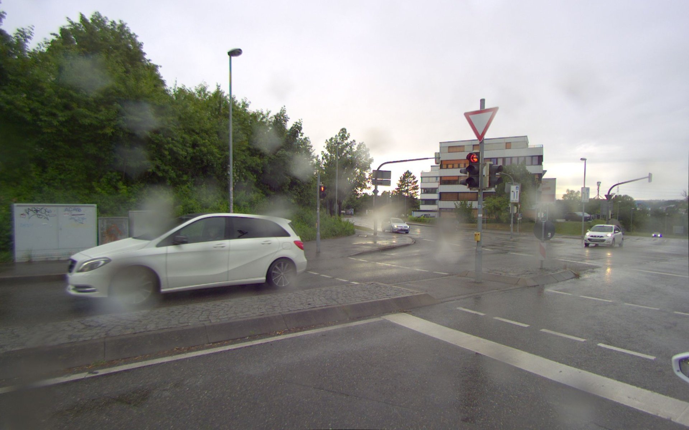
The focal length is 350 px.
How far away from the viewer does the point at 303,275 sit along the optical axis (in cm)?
791

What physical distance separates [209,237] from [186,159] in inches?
464

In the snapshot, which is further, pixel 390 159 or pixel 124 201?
pixel 390 159

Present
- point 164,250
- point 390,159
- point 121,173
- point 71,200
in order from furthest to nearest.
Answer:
1. point 390,159
2. point 121,173
3. point 71,200
4. point 164,250

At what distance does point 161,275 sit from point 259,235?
6.28 feet

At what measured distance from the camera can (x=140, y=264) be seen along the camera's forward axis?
20.0ft

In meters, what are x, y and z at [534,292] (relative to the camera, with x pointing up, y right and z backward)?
(-2.10, 5.45, -10.25)

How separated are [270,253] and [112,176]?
32.4 feet

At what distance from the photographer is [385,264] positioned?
11.1 metres

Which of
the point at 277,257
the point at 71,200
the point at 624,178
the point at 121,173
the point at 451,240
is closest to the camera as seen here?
the point at 277,257

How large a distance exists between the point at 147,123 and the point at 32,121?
136 inches

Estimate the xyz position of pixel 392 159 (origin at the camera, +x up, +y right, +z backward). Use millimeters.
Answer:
(4626, 3780, -29539)

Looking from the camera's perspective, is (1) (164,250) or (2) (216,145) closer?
(1) (164,250)

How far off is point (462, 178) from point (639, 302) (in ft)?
13.7

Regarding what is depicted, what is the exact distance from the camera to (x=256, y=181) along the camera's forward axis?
73.7ft

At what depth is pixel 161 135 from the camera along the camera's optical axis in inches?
564

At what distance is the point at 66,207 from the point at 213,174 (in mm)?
8663

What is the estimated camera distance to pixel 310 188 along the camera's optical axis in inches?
1199

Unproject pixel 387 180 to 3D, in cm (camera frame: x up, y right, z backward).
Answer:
(303, 336, -2978)

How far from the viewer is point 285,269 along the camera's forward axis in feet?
24.8

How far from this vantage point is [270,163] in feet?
73.2

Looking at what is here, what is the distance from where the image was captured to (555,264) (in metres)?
10.2

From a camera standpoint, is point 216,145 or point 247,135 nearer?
point 216,145
